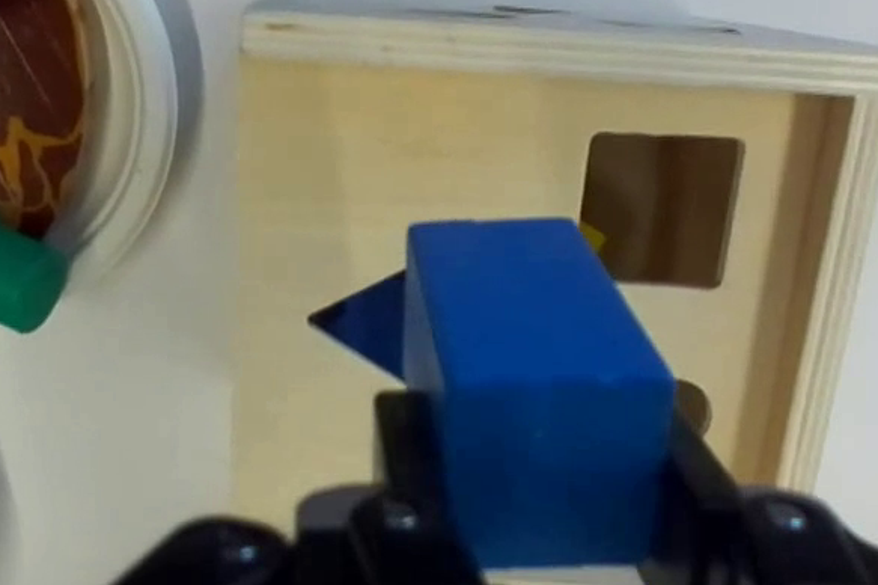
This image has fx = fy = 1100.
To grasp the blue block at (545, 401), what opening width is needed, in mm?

~32 millimetres

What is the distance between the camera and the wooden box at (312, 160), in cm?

~24.1 centimetres

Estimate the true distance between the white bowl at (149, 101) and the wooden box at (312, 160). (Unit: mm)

~132 millimetres

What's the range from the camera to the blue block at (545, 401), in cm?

~14.3 centimetres

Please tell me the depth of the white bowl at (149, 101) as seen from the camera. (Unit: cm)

~35.6 centimetres

